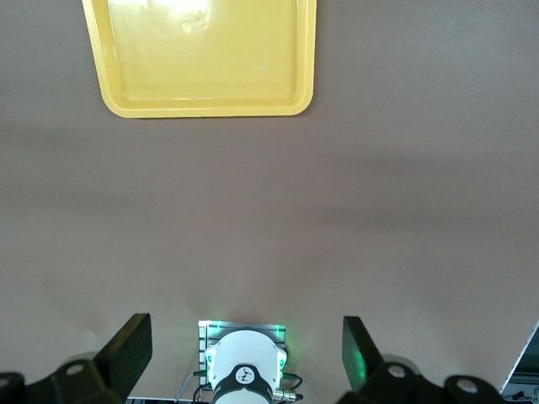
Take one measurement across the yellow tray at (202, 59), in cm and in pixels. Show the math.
Actual size ≈ 33.5 cm
Edges: (94, 59), (314, 59)
Size in pixels = 314 − 94 = 220 px
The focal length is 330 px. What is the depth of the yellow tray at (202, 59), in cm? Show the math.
Depth = focal length × actual size / size in pixels = 330 × 33.5 / 220 = 50.2 cm
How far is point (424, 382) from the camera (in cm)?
10.4
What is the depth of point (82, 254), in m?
0.657
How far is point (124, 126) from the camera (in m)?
0.558
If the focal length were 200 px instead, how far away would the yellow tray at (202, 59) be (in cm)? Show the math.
Depth = focal length × actual size / size in pixels = 200 × 33.5 / 220 = 30.5 cm
